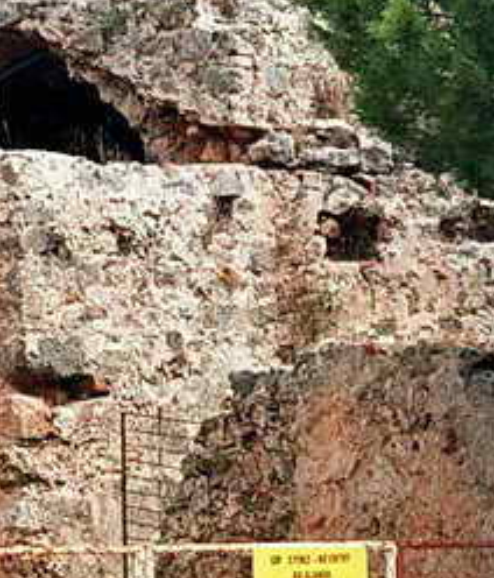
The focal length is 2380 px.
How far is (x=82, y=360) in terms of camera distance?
597 inches

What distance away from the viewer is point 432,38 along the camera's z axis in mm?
12446

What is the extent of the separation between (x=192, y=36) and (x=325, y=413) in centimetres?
660

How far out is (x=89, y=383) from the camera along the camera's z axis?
1523cm

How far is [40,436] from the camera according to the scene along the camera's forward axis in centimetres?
1496

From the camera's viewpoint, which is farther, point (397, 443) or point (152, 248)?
point (152, 248)

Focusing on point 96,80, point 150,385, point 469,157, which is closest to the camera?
point 469,157

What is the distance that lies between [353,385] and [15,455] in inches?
103

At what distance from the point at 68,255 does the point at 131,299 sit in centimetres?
57

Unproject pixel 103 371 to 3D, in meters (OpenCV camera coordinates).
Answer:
(-0.92, 0.53, 15.26)

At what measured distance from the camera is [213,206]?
16396 mm

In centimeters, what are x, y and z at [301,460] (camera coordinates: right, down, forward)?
(31, 98, 1366)

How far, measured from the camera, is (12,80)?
22.8m

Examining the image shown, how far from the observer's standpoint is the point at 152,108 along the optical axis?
1949cm

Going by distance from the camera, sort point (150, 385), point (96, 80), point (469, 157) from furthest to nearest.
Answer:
1. point (96, 80)
2. point (150, 385)
3. point (469, 157)

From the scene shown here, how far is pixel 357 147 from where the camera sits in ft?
59.9

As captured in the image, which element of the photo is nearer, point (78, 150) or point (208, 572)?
point (208, 572)

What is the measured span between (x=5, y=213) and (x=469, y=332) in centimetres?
369

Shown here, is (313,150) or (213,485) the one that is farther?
(313,150)

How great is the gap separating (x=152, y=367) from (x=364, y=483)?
2736 millimetres

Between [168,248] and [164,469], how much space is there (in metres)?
1.54

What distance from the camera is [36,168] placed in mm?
15354

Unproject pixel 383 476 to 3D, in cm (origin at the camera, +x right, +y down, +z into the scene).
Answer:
(75, 103, 1311)
